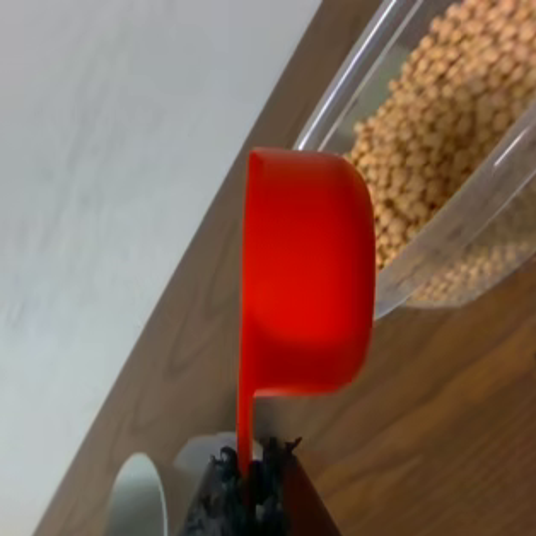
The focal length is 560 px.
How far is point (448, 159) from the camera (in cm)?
22.4
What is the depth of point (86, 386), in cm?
74.1
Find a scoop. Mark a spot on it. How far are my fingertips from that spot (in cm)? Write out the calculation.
Where the fingertips would meet: pixel (235, 507), depth ≈ 9.5 cm
Scoop: pixel (308, 231), depth ≈ 10.0 cm
Ahead = object depth - fingertip depth = 10.0 - 9.5 = 0.5 cm
Right of the fingertips ≈ 1.3 cm
Down from the fingertips ≈ -4.8 cm
Straight-line distance = sqrt(ahead^2 + right^2 + down^2) = sqrt(0.5^2 + 1.3^2 + (-4.8)^2) = 5.0 cm
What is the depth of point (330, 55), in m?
0.42
